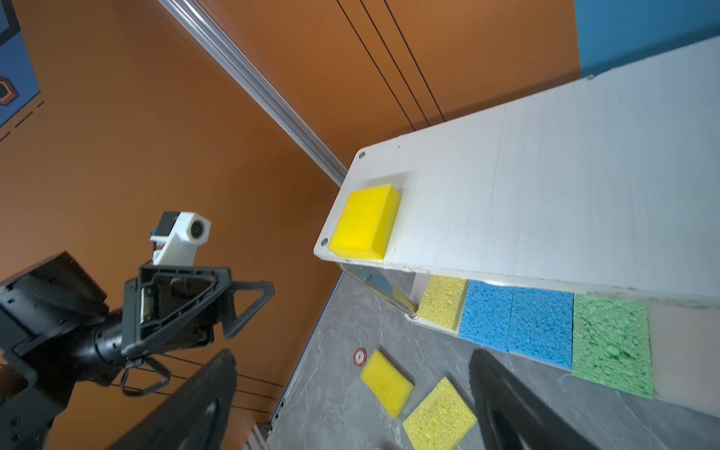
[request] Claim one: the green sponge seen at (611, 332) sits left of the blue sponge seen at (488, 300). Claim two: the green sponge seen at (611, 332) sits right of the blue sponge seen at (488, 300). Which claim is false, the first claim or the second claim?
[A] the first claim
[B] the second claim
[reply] A
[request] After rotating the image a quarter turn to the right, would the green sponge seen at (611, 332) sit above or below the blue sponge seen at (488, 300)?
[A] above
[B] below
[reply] B
